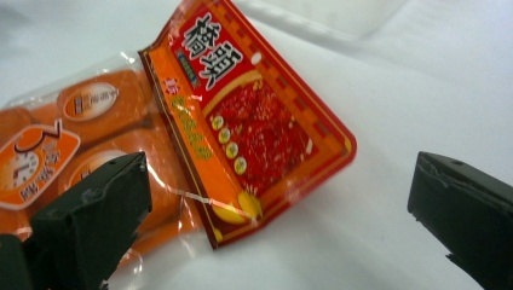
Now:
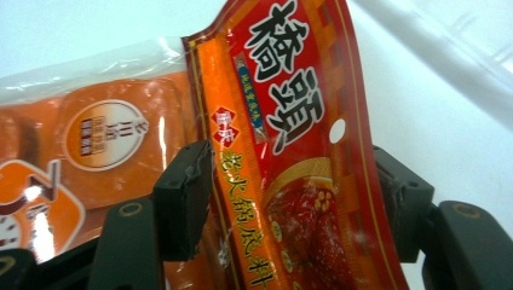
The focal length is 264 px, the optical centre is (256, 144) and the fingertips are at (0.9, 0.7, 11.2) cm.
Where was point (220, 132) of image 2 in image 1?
[169, 89]
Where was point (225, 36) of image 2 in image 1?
[167, 43]
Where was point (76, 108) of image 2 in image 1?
[70, 94]
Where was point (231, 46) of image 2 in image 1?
[172, 46]
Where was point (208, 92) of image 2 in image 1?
[158, 72]
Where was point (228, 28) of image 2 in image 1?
[168, 38]
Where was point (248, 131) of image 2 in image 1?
[187, 84]
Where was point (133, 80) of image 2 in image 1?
[106, 74]
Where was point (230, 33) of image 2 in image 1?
[170, 40]
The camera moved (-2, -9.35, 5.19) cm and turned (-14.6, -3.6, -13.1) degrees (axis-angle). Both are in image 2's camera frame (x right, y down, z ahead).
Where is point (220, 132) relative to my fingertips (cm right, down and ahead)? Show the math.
Same point in image 1: (169, 89)
Lens distortion: small
With the camera's turn undone = (169, 89) rotated by (14.6, 3.6, 13.1) degrees = (203, -3)
Disparity in y = -3 - 132 = -135 px
Pixels from centre = -3 - 144 = -147 px
Depth = (focal length · move down - pixels from centre · move ahead) / disparity = (264 · (-9.35) - (-147) · 5.19) / (-135) = (-2468.4 - (-762.93)) / (-135) = -1705.47 / (-135) = 12.6 cm
Right of the camera = (x - centre x) · depth / focal length = (220 - 256) · 12.6 / 264 = -1.7 cm
Down from the camera = (y - centre y) · depth / focal length = (132 - 144) · 12.6 / 264 = -0.6 cm
From the fingertips = (right, down, depth) - fingertips = (-1.7, -0.6, 12.6) - (0.9, 0.7, 11.2) = (-2.6, -1.3, 1.4) cm
Would the fingertips close on that exact spot? no
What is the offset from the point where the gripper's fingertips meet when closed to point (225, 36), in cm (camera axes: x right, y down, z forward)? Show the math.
Same point in image 1: (167, 43)
Lens distortion: small
With the camera's turn undone = (167, 43) rotated by (14.6, 3.6, 13.1) degrees = (210, -61)
Disparity in y = -61 - 36 = -97 px
Pixels from centre = -61 - 144 = -205 px
Depth = (focal length · move down - pixels from centre · move ahead) / disparity = (264 · (-9.35) - (-205) · 5.19) / (-97) = (-2468.4 - (-1063.95)) / (-97) = -1404.45 / (-97) = 14.5 cm
Right of the camera = (x - centre x) · depth / focal length = (225 - 256) · 14.5 / 264 = -1.7 cm
Down from the camera = (y - centre y) · depth / focal length = (36 - 144) · 14.5 / 264 = -5.9 cm
From the fingertips = (right, down, depth) - fingertips = (-1.7, -5.9, 14.5) - (0.9, 0.7, 11.2) = (-2.6, -6.6, 3.3) cm
Would the fingertips close on that exact spot? no
